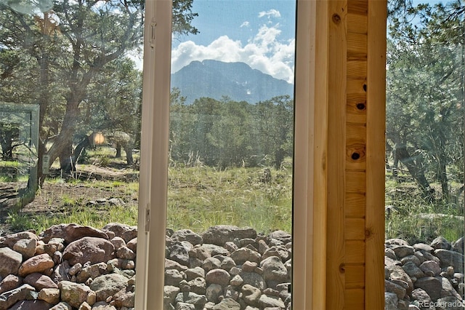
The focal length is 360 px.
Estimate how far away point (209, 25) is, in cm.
273.6
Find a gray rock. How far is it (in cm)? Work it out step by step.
Pixel: (71, 233)
Endpoints: (42, 233), (104, 233)
Span in pixels = 104 − 42 = 62 px
Actual span ≈ 45.0 cm
Distance = focal length × actual span / span in pixels = 360 × 45.0 / 62 = 261.3 cm
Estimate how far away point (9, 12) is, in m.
2.509
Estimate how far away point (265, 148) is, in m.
2.769
